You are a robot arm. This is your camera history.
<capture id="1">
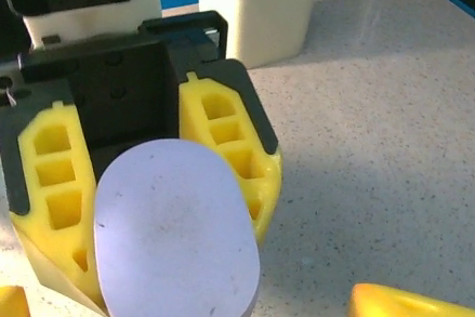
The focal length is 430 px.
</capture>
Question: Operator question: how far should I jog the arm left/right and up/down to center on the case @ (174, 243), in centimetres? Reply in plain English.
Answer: It needs 0.3 centimeters left and 0.7 centimeters up.

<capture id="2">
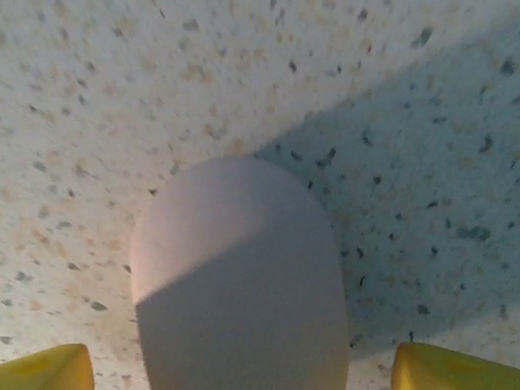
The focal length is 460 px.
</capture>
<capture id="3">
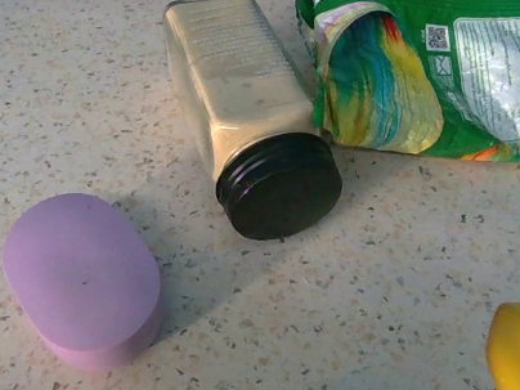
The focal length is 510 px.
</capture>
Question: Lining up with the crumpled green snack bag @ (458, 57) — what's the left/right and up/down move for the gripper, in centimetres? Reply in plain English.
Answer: It needs 9.9 centimeters right and 1.0 centimeters up.

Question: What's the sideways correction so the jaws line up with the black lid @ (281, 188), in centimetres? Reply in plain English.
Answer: That's 1.6 centimeters right.

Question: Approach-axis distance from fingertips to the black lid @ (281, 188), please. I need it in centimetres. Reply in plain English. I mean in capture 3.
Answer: The black lid @ (281, 188): 7.6 centimeters.

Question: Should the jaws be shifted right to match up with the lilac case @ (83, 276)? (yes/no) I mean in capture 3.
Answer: No.

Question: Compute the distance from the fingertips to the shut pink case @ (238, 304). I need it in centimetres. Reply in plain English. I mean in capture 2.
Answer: 1.7 centimeters from the fingertips.

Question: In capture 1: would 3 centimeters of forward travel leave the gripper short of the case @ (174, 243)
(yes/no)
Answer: No.

